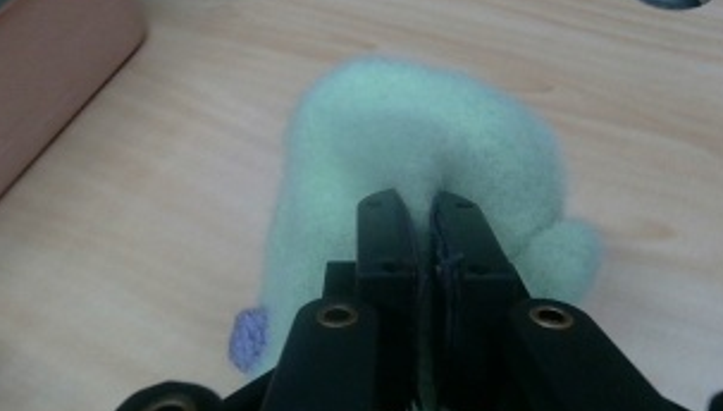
Operator: farther from camera: the spot at pixel (530, 383) or the spot at pixel (583, 101)?
Robot: The spot at pixel (583, 101).
Operator: How much distance lies between the spot at pixel (530, 383) and the spot at pixel (127, 194), point to point? Use mm.
Robot: About 235 mm.
Operator: Measure how far the spot at pixel (268, 96) and the spot at pixel (592, 407) are from each other. Use mm.
Robot: About 247 mm.
